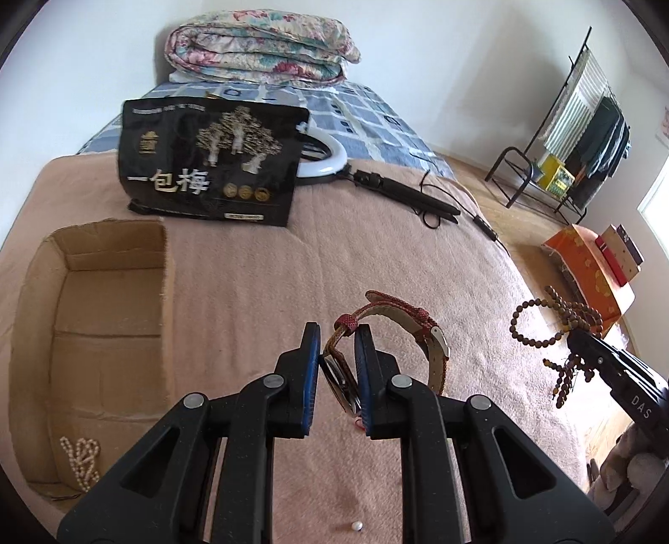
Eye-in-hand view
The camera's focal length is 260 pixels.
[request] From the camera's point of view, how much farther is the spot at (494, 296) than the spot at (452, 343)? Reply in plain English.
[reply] Just about 75 mm.
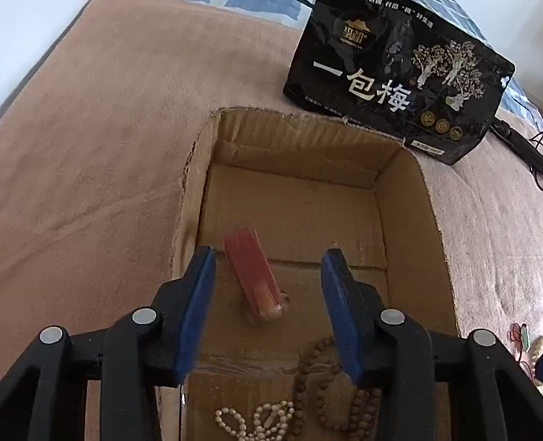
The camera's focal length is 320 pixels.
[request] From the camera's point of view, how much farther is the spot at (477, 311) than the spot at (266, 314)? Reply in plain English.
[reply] Just about 59 mm.
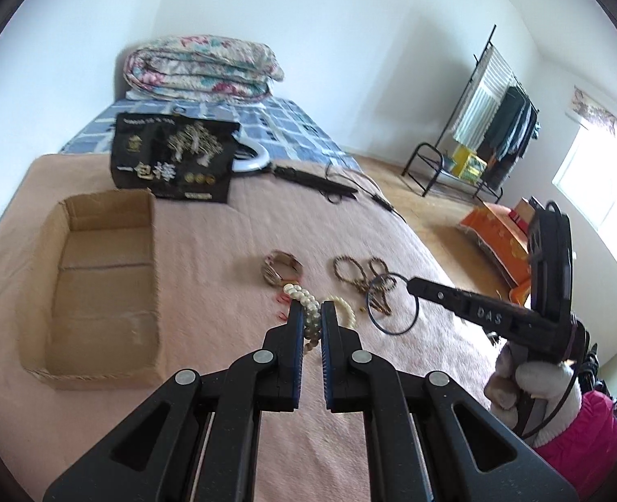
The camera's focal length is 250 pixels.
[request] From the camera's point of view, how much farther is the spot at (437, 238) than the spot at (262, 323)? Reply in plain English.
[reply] Just about 1108 mm.
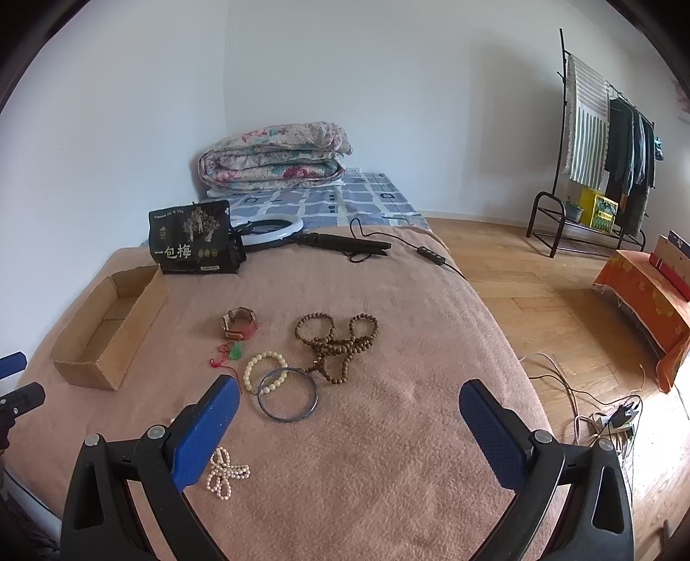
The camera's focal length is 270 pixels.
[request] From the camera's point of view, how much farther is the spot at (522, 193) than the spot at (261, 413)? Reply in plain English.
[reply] Just about 1342 mm.
